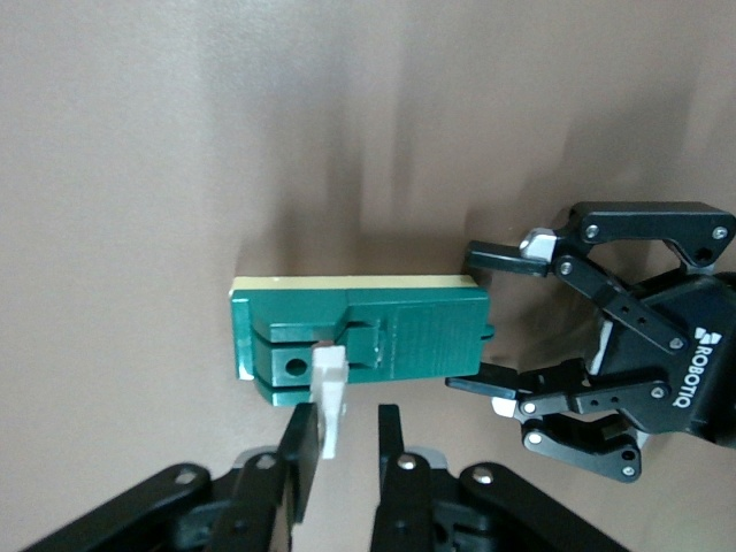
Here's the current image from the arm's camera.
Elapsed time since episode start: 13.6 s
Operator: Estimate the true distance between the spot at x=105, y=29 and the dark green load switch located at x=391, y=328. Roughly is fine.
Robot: 166 mm
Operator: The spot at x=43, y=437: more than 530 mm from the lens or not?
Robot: no
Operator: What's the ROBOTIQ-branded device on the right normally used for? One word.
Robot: Gripping
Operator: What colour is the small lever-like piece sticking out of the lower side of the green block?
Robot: White
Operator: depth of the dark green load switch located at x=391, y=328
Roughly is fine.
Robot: 202 mm
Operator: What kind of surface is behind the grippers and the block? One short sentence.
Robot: It's a plain, smooth greyish-beige surface.
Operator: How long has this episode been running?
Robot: 13.6 s
